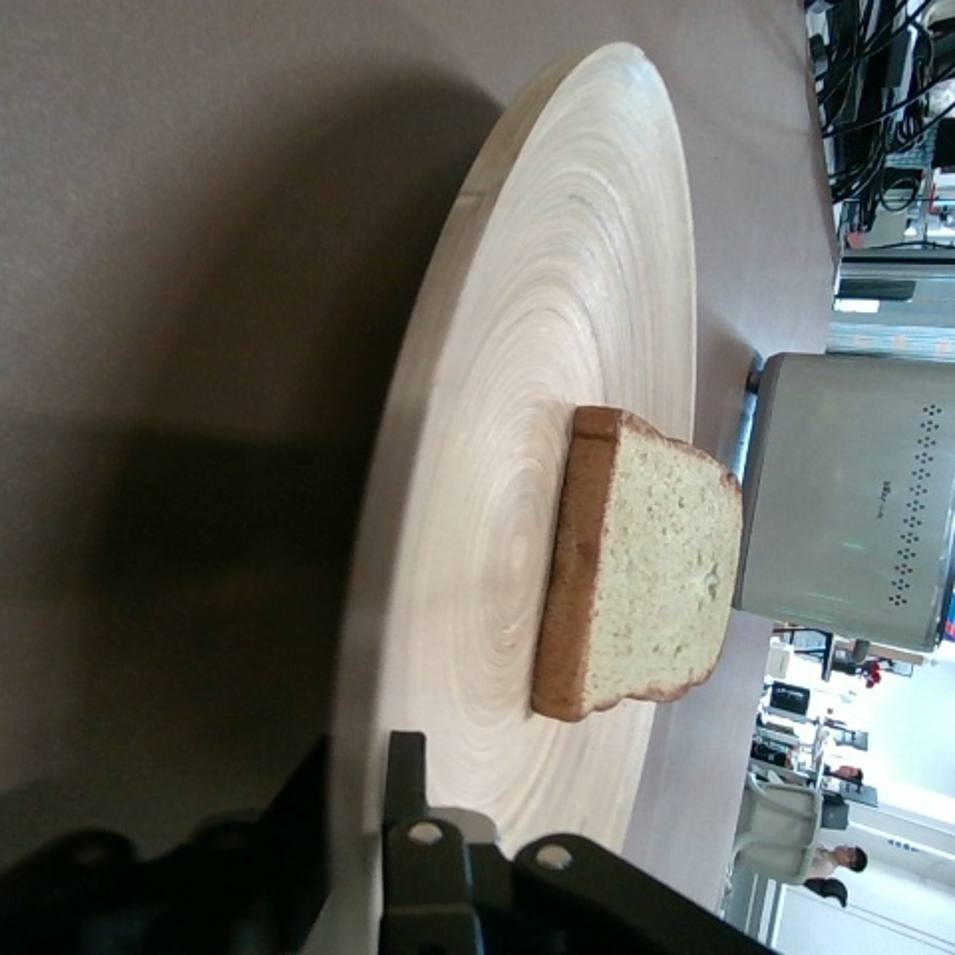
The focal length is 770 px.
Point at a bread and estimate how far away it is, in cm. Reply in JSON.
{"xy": [637, 605], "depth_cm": 29.0}
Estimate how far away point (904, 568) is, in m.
0.630
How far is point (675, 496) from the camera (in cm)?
30.8
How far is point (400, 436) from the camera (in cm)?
13.1
